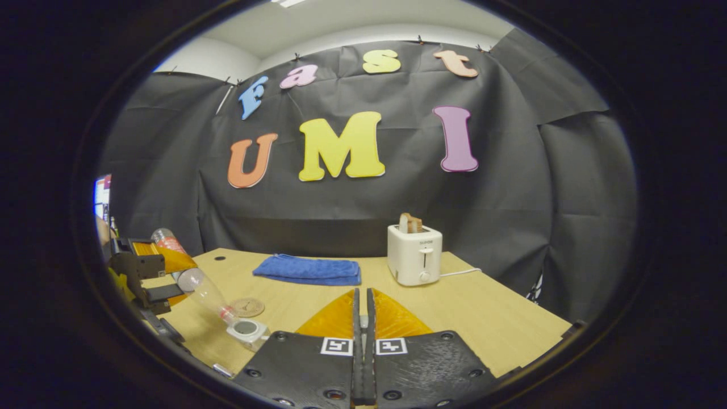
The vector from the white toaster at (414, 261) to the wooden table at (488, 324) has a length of 254 millimeters.
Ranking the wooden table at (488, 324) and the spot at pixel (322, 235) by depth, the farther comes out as the spot at pixel (322, 235).
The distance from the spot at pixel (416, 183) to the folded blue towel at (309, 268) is 484 millimeters.
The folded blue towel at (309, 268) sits 544 millimeters from the camera.
